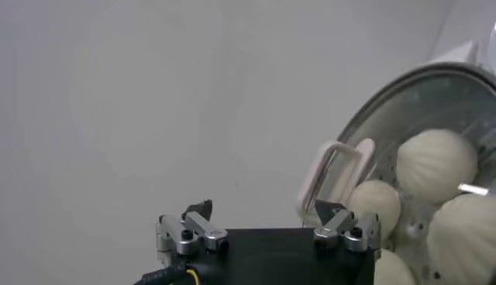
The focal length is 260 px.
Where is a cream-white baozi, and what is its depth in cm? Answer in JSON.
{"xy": [436, 163], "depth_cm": 24.5}
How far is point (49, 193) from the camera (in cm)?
53.7
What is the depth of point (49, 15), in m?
0.532
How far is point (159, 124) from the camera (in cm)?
55.8
